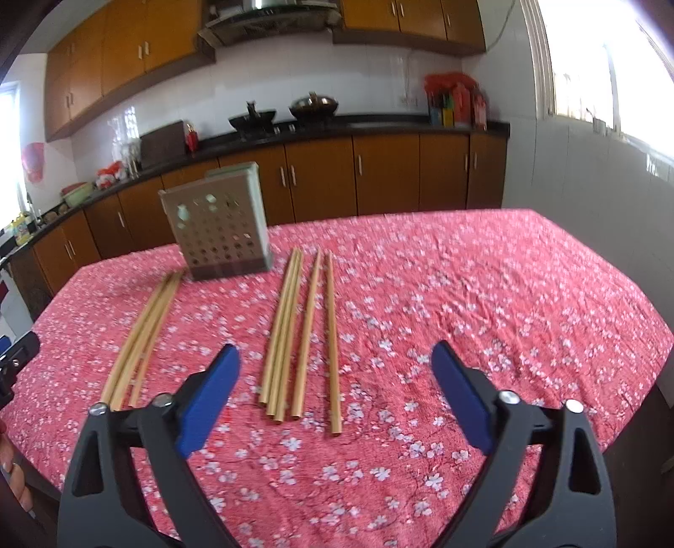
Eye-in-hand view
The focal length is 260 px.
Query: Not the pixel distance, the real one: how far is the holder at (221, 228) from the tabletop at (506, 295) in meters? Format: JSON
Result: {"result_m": 0.372}
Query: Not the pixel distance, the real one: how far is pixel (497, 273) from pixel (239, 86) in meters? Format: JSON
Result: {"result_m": 2.009}
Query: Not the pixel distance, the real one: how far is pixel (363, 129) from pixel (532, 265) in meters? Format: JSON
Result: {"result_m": 1.259}
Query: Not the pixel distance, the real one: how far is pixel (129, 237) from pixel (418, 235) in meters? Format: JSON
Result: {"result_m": 1.783}
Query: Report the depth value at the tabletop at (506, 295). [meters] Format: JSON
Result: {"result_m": 0.270}
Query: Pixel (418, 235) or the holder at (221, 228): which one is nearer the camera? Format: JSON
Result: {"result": "holder at (221, 228)"}
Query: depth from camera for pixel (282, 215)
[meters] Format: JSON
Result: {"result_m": 1.487}
